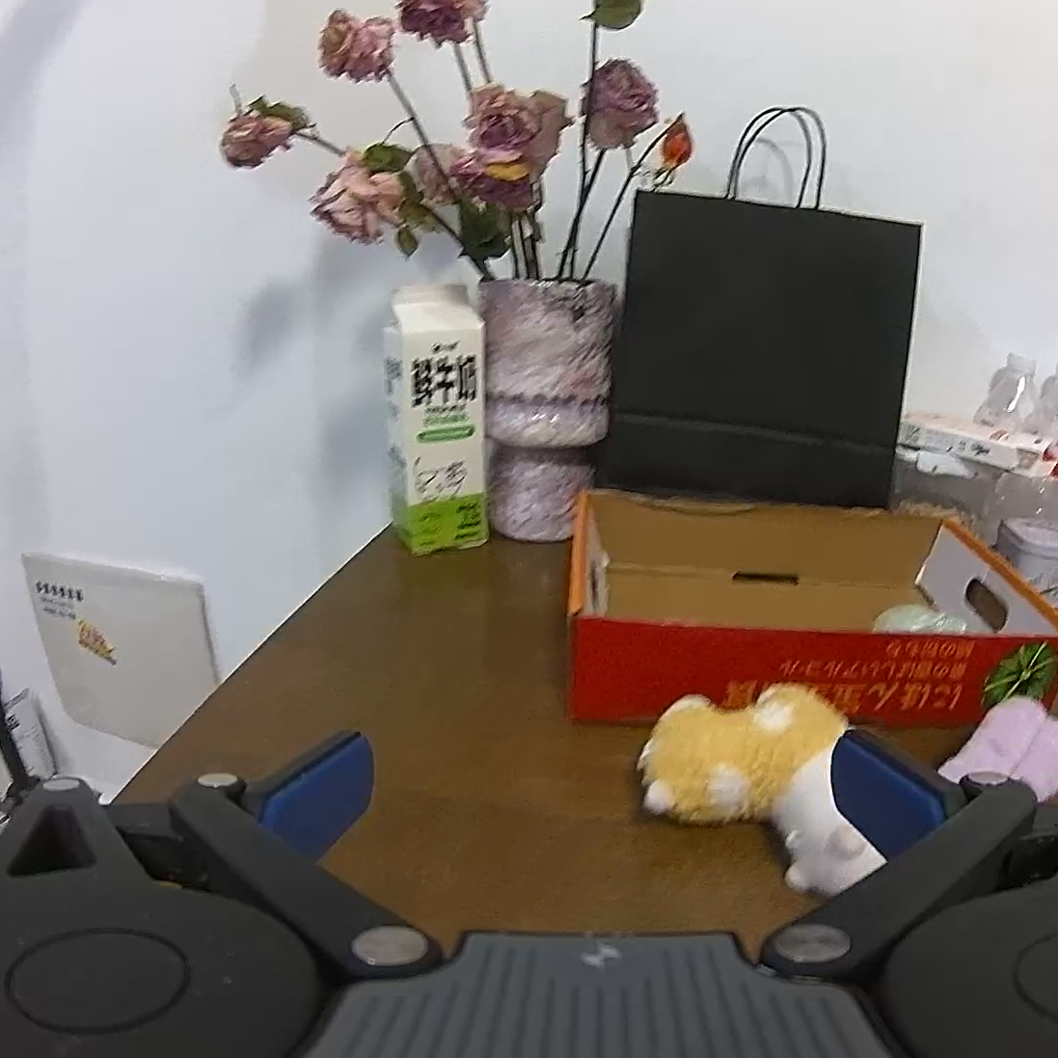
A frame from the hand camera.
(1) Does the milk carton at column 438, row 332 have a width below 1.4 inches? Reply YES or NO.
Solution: NO.
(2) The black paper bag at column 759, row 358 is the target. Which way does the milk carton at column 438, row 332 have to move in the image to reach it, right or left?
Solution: Right.
